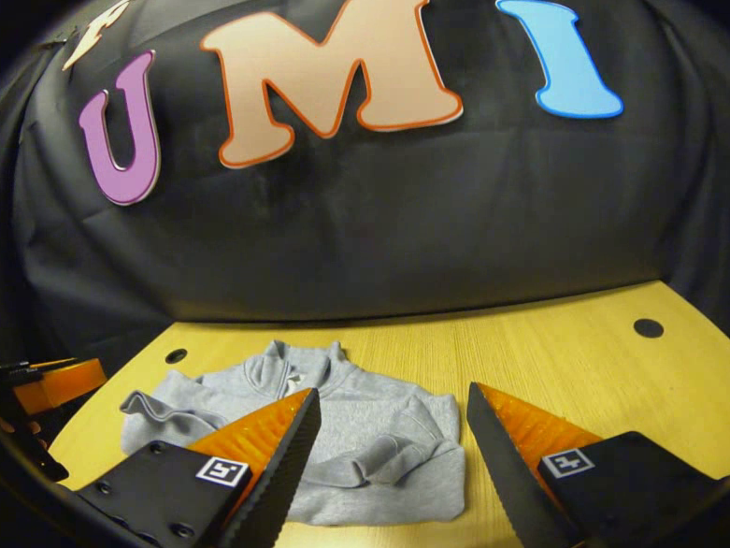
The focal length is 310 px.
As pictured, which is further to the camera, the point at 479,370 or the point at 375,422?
the point at 479,370

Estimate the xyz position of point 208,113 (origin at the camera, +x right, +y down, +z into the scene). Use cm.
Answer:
(-25.1, -27.8, 35.7)

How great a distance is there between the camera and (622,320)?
31.9 cm

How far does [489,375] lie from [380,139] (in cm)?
37.0

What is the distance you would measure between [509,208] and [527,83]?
0.733ft

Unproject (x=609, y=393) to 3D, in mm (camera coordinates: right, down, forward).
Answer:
(269, 156, 225)

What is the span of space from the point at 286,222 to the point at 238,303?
204mm

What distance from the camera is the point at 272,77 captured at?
329mm

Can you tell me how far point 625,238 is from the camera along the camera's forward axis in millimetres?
344

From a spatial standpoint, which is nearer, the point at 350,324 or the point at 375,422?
the point at 375,422

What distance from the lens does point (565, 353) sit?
0.31 metres

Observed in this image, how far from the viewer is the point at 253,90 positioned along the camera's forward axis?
1.110ft

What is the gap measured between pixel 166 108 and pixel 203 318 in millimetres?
475

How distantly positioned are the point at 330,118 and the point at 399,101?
98mm

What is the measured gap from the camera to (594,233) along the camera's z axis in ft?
1.16

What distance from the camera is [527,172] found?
0.35 m

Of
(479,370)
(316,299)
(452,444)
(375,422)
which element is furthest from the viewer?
(316,299)

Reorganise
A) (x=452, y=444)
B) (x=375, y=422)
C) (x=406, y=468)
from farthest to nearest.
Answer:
(x=375, y=422) > (x=452, y=444) > (x=406, y=468)

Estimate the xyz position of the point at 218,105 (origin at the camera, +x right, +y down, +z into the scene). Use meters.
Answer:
(-0.233, -0.288, 0.350)

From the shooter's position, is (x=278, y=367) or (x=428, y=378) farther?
(x=278, y=367)

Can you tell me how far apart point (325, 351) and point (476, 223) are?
0.30 meters

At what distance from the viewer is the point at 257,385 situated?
0.37 metres

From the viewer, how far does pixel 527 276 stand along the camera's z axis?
0.40 metres
